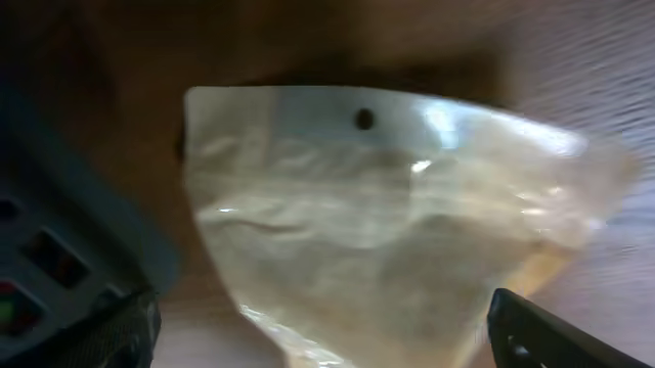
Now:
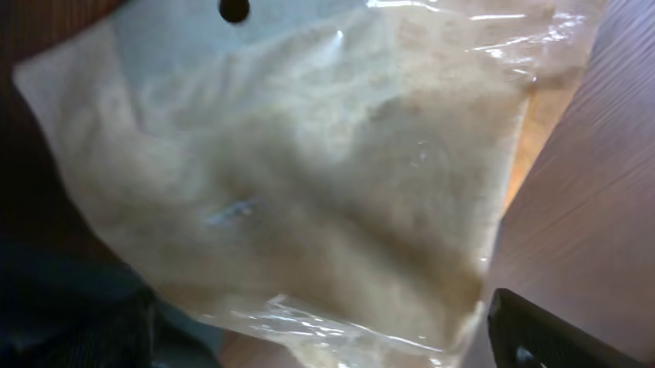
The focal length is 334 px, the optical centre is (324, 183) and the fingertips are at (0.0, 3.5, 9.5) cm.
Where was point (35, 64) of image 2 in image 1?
[205, 88]
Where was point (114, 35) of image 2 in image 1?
[275, 98]
